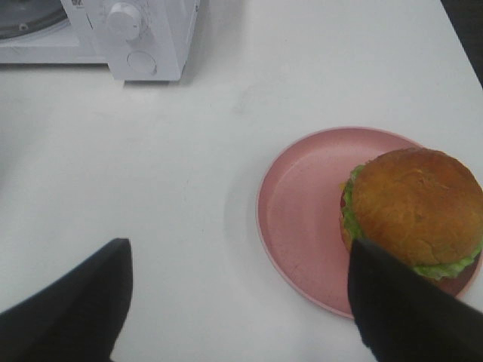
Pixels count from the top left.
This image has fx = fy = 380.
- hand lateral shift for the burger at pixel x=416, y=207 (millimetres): right 135
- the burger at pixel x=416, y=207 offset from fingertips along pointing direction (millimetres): 153
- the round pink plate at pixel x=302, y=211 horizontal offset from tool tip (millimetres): right 68
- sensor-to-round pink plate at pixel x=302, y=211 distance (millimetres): 393
